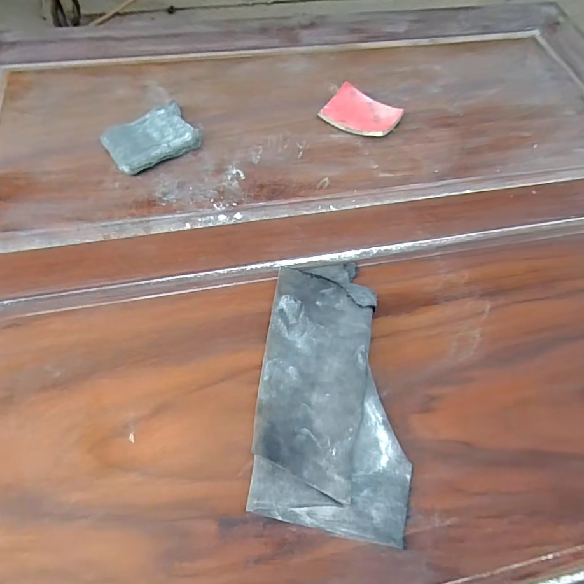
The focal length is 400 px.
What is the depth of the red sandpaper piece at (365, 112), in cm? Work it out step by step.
Opposite edges: (330, 99), (392, 130)
True size: about 9.8 cm
Size in the image = sqrt((392 - 330)^2 + (130 - 99)^2) = 69 px
Distance from the camera = focal length * true size / size in the image = 400 * 9.8 / 69 = 56.8 cm
